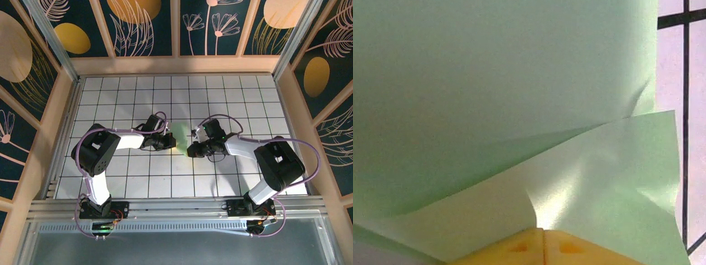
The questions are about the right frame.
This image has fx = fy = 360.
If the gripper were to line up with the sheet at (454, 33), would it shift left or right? left
